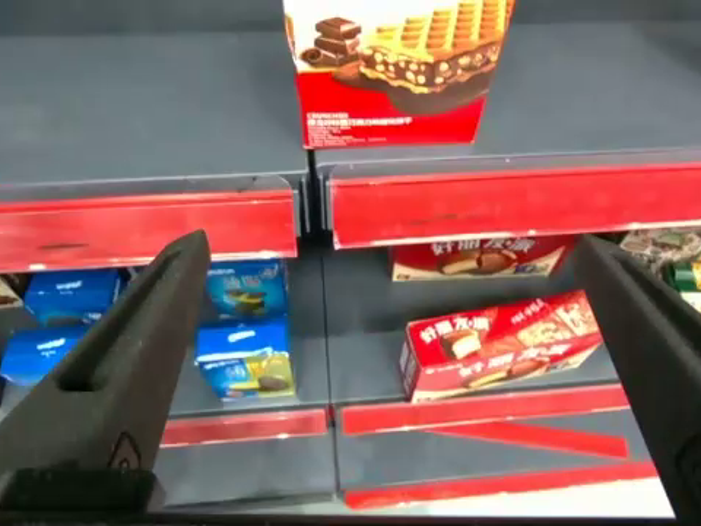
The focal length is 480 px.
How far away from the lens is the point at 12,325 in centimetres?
60.5

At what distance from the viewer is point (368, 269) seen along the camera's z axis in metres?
0.68

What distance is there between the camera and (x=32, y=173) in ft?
0.89

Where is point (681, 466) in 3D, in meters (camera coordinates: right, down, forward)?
(0.059, 0.036, 0.082)

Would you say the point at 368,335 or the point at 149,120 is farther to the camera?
the point at 368,335

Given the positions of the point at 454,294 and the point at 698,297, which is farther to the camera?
the point at 454,294

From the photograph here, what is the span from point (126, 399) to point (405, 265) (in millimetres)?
575

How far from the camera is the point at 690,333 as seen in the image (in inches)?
3.53

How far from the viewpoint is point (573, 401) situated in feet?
1.96

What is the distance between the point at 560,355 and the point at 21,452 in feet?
1.87

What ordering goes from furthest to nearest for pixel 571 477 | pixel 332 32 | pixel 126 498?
pixel 571 477, pixel 332 32, pixel 126 498

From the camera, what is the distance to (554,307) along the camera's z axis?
533 millimetres

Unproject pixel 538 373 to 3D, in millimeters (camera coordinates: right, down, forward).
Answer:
(232, 137, 581)

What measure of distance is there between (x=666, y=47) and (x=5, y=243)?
1.406ft

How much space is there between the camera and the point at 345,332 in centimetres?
63.0

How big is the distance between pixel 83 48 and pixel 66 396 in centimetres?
33.4

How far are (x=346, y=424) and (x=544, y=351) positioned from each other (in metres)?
0.25

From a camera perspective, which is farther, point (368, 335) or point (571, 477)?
point (571, 477)

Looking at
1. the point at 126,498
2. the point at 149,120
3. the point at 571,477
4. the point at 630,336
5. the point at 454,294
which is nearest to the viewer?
the point at 126,498

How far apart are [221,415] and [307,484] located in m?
0.35

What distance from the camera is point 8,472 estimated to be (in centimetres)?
6.5

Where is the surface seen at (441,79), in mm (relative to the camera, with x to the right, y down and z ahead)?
(44, -88, 228)

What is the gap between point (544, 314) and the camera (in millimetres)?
529
